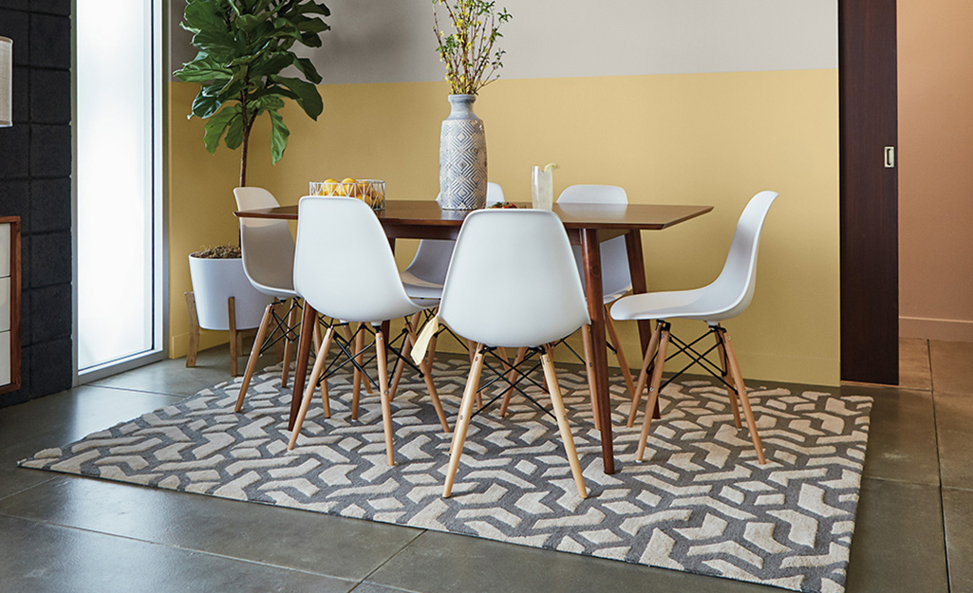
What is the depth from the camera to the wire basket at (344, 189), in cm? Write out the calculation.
Edge pixels: (309, 192), (385, 195)
Physical size across the view ≈ 26.5 cm
Size in pixels = √((385 − 309)² + (195 − 192)²) = 76 px
Focal length ≈ 880 px
Distance from the camera = focal length × physical size ÷ size in pixels = 880 × 26.5 ÷ 76 = 306.8 cm
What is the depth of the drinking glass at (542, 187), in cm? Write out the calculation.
Edge pixels: (548, 164), (547, 211)
Physical size across the view ≈ 15.5 cm
Size in pixels = √((548 − 547)² + (211 − 164)²) = 47 px
Distance from the camera = focal length × physical size ÷ size in pixels = 880 × 15.5 ÷ 47 = 290.2 cm
